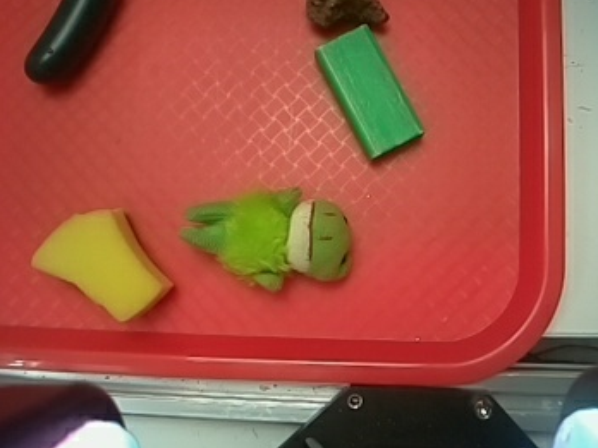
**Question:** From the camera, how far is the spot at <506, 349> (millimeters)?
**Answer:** about 261 millimeters

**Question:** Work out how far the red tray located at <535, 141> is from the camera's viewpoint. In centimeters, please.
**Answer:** about 27.0 centimeters

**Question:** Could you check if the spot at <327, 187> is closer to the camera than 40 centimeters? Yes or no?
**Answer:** yes

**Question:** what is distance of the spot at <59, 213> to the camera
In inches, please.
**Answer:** about 11.6 inches

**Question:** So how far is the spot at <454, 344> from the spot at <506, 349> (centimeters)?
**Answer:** about 2.5 centimeters

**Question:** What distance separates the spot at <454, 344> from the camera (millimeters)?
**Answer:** about 273 millimeters

